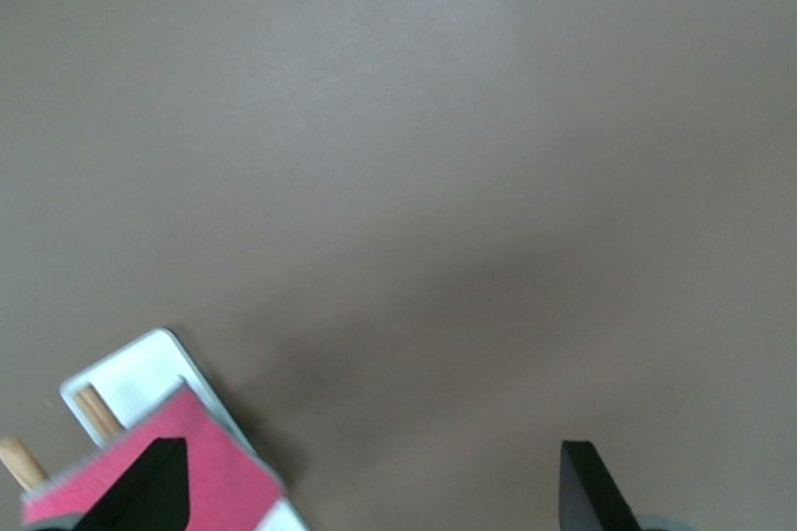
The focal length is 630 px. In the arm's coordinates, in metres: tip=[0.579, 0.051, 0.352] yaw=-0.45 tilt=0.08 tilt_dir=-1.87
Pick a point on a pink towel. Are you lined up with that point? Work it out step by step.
Pink towel: pixel (234, 489)
Going straight down, the gripper lands at: (399, 216)
Offset right in the image: about -0.121 m
Offset up in the image: about -0.178 m
Image right, in the arm's axes = (cos(yaw), sin(yaw)) = (cos(-0.45), sin(-0.45)) = (0.900, -0.435)
Image up, in the arm's axes = (-sin(yaw), cos(yaw)) = (0.435, 0.900)
Move = offset right * image right + offset up * image up = -0.121 * (0.900, -0.435) + (-0.178) * (0.435, 0.900) = (-0.186, -0.108) m
Target = tip + move = (0.579, 0.051) + (-0.186, -0.108) = (0.393, -0.057) m
Length of the move = sqrt((-0.186)^2 + (-0.108)^2) = 0.215 m
Lined up (within 0.02 m)? 0.215 >= 0.02, so no
